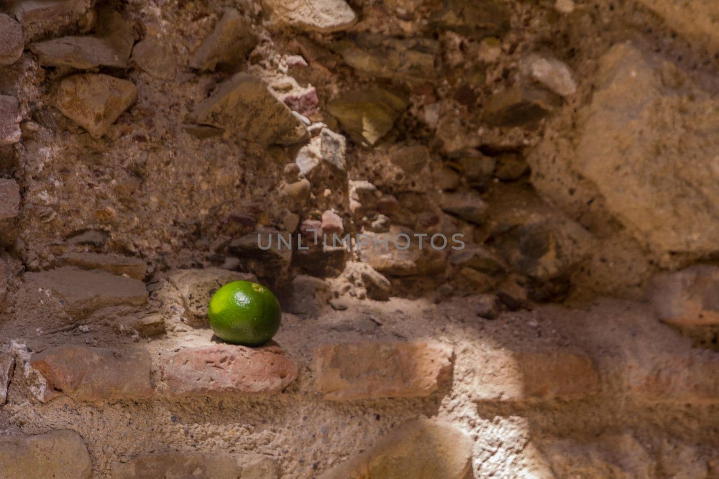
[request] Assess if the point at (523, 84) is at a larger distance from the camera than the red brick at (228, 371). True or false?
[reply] true
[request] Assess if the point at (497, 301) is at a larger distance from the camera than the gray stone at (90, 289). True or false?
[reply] true
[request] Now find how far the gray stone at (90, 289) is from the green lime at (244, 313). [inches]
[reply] 5.9 inches
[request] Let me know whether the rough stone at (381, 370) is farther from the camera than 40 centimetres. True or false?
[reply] true
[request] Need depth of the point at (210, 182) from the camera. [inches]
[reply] 32.6 inches
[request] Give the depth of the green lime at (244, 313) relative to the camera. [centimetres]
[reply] 73.4 centimetres
